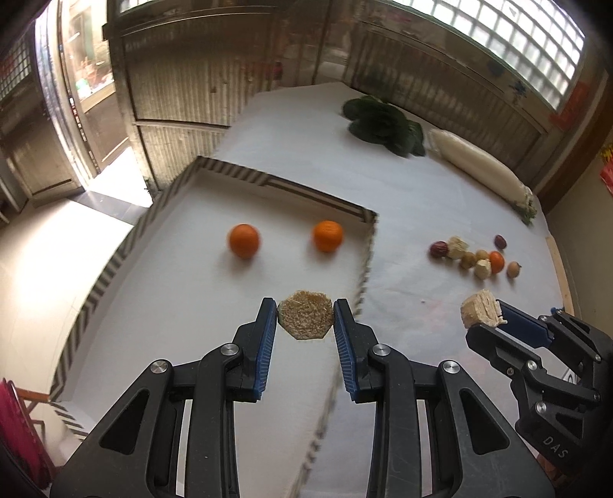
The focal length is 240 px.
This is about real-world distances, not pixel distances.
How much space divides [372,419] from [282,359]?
0.100 metres

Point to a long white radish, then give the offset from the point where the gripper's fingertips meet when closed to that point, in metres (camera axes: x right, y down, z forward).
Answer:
(479, 167), offset (0.368, -0.209, 0.240)

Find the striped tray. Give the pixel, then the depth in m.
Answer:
(238, 174), 0.257 m

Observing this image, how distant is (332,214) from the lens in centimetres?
26.0

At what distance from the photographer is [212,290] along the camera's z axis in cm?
20.6

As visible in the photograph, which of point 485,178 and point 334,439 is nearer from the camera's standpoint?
point 334,439

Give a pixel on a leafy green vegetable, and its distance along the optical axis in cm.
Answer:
(383, 123), 37.7 cm

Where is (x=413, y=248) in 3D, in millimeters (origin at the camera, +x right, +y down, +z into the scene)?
(136, -2, 270)

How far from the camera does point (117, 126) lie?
1.225 m

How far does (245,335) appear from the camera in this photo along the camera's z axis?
90mm

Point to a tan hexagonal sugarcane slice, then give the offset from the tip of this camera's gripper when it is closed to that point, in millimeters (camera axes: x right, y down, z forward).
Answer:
(305, 320), offset (1, -1, -19)

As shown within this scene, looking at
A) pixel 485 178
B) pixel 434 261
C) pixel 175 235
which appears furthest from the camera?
pixel 485 178

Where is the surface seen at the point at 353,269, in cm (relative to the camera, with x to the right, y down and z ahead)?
(5.2, 1.9, 24.1)

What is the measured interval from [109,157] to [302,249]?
1.987 metres

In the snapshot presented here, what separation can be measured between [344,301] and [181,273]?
168mm

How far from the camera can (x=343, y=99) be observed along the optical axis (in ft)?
1.524

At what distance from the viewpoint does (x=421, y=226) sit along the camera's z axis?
294mm

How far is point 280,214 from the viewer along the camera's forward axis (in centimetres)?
26.2

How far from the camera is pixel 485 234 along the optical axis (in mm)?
316

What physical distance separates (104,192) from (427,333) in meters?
1.858

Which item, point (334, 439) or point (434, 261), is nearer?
point (334, 439)
